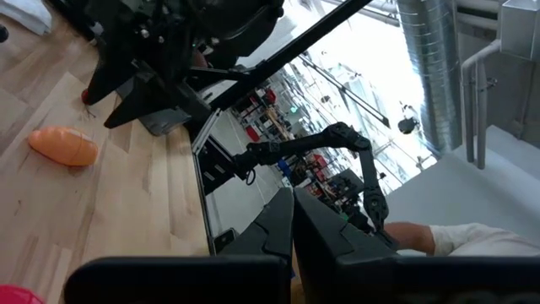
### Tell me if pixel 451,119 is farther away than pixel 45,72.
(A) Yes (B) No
(A) Yes

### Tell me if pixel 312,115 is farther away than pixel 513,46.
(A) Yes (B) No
(A) Yes

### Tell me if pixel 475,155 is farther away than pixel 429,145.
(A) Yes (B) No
(B) No

